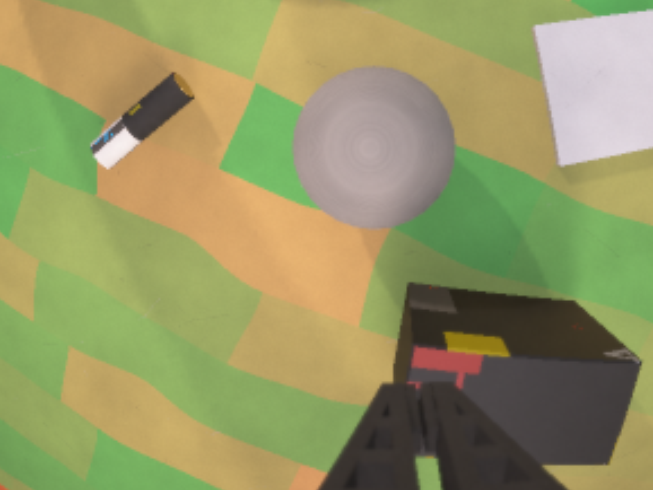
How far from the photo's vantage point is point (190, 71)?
21.5 centimetres

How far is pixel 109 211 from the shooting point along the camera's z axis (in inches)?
9.11

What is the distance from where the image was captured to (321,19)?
0.20m

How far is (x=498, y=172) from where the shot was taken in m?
0.21

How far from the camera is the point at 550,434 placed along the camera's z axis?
0.15 m

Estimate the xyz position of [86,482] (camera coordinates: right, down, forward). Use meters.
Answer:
(-0.135, 0.139, 0.265)

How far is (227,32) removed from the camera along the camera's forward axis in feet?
0.69

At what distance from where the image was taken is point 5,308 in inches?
9.89

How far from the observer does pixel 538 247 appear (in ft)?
0.69
